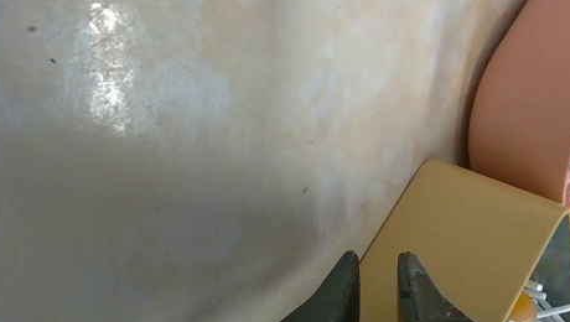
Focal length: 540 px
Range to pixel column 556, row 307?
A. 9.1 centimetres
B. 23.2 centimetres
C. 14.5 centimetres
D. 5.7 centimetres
B
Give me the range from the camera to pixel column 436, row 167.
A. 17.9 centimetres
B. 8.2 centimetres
A
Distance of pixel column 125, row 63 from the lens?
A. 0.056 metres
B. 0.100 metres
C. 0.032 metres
B
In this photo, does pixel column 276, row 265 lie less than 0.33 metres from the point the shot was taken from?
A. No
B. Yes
B
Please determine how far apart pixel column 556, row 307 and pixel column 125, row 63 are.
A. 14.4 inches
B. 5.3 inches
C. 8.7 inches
C
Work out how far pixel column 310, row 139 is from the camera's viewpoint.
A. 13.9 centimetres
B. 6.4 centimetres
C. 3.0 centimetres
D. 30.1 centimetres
A
